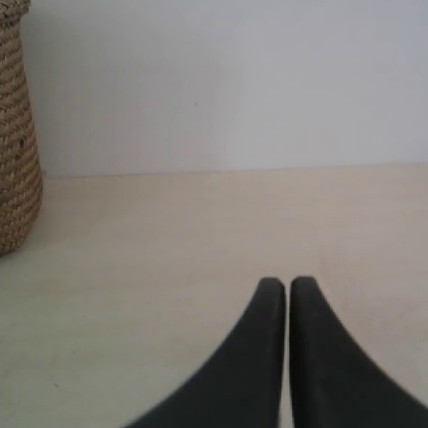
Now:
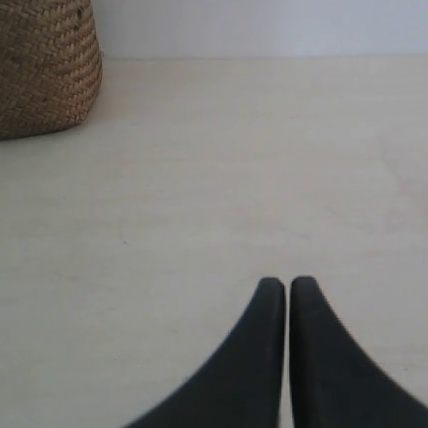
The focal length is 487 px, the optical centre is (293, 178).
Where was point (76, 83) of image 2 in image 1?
[14, 210]
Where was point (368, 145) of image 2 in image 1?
[308, 259]
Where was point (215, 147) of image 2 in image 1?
[157, 268]
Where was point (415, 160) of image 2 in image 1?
[354, 273]
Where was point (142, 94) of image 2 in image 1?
[83, 214]
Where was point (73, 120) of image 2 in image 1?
[9, 247]
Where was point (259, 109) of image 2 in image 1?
[202, 226]
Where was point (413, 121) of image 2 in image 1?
[351, 233]
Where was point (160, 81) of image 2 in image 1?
[102, 200]
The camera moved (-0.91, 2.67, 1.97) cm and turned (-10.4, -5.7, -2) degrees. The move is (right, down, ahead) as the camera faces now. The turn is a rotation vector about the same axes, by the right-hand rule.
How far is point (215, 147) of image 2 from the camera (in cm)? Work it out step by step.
In image 1: (157, 268)
Lens distortion: small
Corrected for the turn = (157, 268) rotated by (10.4, 5.7, 2) degrees = (208, 174)
Parallax in y = 174 - 147 = 27 px
Pixels from centre = 174 - 178 = -4 px
Depth = (focal length × move down - pixels from centre × move ahead) / parallax = (487 × 2.67 - (-4) × 1.97) / 27 = (1300.29 - (-7.88)) / 27 = 1308.17 / 27 = 48.5 cm
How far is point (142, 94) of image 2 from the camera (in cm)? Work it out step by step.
In image 1: (83, 214)
Lens distortion: small
Corrected for the turn = (83, 214) rotated by (10.4, 5.7, 2) degrees = (138, 119)
Parallax in y = 119 - 94 = 25 px
Pixels from centre = 119 - 178 = -59 px
Depth = (focal length × move down - pixels from centre × move ahead) / parallax = (487 × 2.67 - (-59) × 1.97) / 25 = (1300.29 - (-116.23)) / 25 = 1416.52 / 25 = 56.7 cm
